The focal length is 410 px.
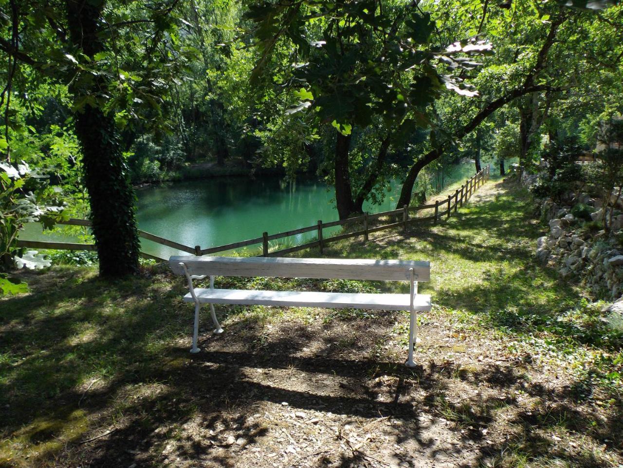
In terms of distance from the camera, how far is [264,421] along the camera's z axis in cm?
297

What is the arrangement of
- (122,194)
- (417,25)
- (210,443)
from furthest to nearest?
(122,194)
(210,443)
(417,25)

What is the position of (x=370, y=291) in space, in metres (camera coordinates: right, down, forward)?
(0.90, 0.87, 6.27)

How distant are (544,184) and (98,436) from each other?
1193 cm

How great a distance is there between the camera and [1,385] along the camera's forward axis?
362 centimetres

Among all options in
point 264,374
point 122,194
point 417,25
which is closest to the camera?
point 417,25

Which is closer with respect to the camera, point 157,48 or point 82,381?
point 82,381

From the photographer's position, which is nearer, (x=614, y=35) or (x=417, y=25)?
(x=417, y=25)

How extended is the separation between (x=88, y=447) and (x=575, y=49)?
12.4 metres

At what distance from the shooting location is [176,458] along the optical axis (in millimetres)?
2619

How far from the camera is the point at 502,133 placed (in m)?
24.8

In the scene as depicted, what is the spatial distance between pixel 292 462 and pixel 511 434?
1.44 meters

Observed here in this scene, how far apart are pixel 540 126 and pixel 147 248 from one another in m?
16.5

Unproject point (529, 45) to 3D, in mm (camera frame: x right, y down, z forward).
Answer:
(5806, -5016, 11008)

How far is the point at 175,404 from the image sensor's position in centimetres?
318

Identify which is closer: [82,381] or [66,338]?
[82,381]

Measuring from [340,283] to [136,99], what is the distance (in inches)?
158

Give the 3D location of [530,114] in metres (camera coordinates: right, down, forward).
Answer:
(9.86, -5.39, 18.66)

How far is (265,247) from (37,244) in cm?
452

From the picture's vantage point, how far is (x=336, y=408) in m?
3.10

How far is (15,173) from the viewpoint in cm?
268

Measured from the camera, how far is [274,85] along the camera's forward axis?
8.13 m

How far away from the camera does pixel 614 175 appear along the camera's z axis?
7.57 meters
